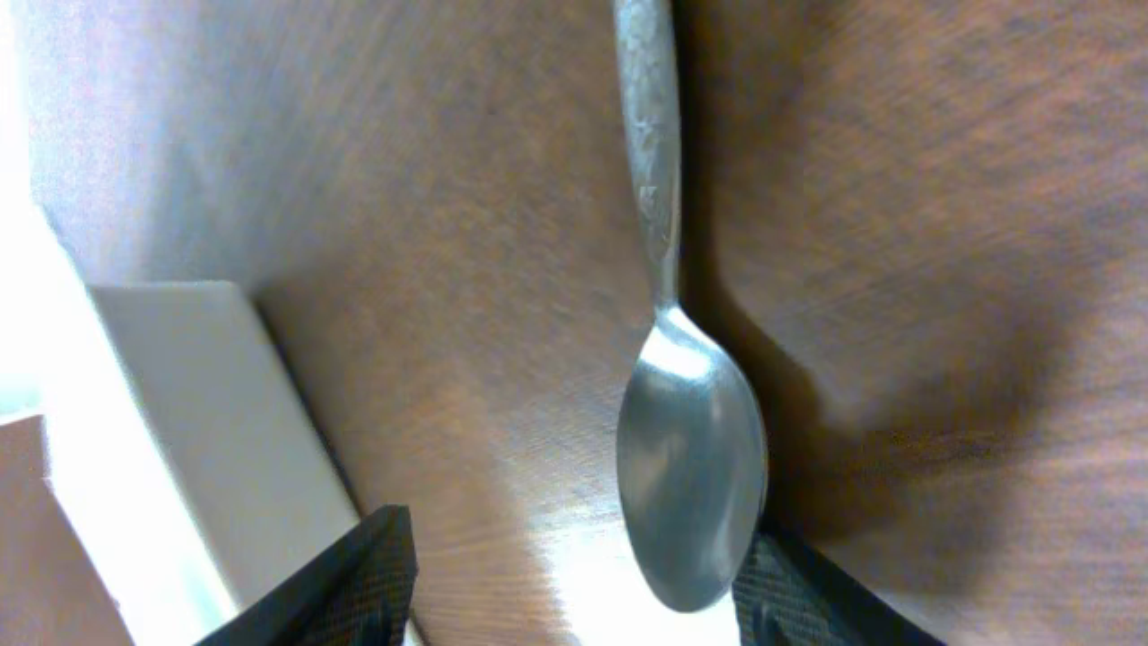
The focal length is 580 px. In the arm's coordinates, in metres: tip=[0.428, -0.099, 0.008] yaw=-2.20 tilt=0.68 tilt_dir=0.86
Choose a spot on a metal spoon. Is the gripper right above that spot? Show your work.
Metal spoon: at (684, 447)
Spot straight below the gripper: (638, 474)
Gap right in the image: about 0.015 m
Gap up in the image: about 0.018 m
Image right, in the arm's axes = (cos(yaw), sin(yaw)) = (cos(-2.20), sin(-2.20)) = (-0.589, -0.808)
Image up, in the arm's axes = (-sin(yaw), cos(yaw)) = (0.808, -0.589)
Move = gap right * image right + gap up * image up = 0.015 * (-0.589, -0.808) + 0.018 * (0.808, -0.589) = (0.006, -0.023) m
Goal = tip + move = (0.428, -0.099) + (0.006, -0.023) = (0.434, -0.122) m
Distance to move = sqrt(0.006^2 + (-0.023)^2) = 0.024 m
Lined up (within 0.02 m)? 0.024 >= 0.02, so no
